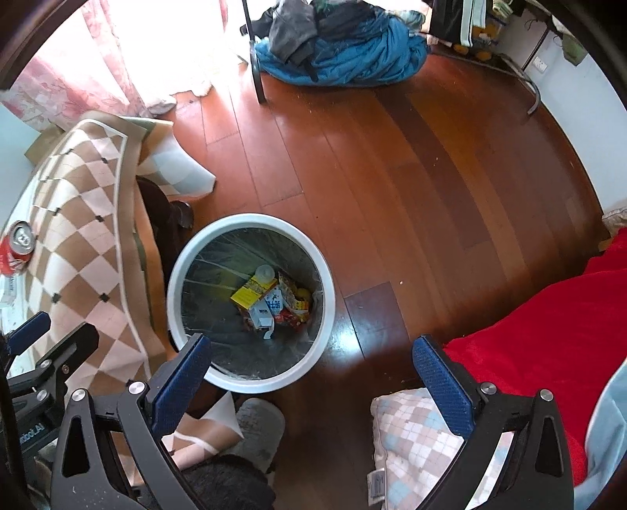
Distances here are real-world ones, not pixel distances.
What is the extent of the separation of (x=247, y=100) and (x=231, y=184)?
37.3 cm

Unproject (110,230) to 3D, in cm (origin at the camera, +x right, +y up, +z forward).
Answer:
(-30.7, 5.6, 27.2)

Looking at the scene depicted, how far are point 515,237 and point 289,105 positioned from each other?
2.874 ft

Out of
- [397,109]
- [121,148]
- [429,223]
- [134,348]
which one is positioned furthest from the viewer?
[397,109]

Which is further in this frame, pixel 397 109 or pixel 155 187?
pixel 397 109

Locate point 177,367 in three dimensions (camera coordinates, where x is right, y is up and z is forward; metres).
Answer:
(-0.053, -0.040, 0.079)

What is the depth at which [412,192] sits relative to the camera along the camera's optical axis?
24.23 inches

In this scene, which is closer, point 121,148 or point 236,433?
point 236,433

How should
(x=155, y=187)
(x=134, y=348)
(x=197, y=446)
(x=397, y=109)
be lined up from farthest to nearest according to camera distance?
(x=397, y=109)
(x=155, y=187)
(x=134, y=348)
(x=197, y=446)

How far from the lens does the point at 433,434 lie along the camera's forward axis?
207mm

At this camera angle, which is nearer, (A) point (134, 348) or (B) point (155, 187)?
(A) point (134, 348)

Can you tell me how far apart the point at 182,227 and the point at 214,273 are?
306mm

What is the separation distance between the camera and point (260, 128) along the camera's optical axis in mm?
676

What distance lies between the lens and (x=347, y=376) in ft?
1.788

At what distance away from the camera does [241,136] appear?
67.5 centimetres

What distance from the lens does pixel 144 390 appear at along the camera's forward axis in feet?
0.204

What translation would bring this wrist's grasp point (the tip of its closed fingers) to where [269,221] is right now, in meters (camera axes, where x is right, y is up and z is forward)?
(-0.060, 0.100, 0.201)

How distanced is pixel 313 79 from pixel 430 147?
0.433 m

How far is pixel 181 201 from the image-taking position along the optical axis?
2.048ft

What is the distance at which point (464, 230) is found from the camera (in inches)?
23.25

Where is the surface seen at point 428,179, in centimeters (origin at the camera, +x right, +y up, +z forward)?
(34.4, 25.7, 62.0)

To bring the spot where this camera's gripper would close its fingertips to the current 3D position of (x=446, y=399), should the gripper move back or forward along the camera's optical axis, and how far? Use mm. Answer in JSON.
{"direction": "back", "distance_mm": 57}

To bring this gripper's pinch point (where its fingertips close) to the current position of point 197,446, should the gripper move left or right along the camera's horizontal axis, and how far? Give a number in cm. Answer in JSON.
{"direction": "left", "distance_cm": 14.7}

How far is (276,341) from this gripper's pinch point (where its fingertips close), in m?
0.371

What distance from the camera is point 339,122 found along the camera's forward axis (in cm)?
66.5

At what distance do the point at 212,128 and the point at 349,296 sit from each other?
2.334ft

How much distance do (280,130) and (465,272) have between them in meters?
0.693
